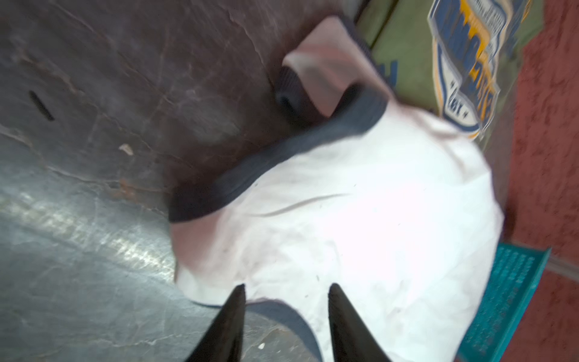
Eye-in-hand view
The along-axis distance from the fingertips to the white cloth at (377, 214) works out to 8.7 centimetres.
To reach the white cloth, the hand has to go right.
